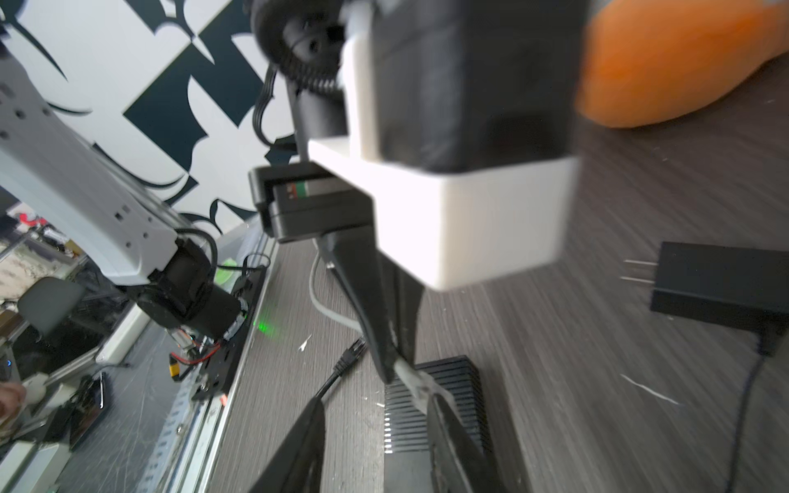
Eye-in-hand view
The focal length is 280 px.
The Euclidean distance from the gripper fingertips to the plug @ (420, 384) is 3 cm.
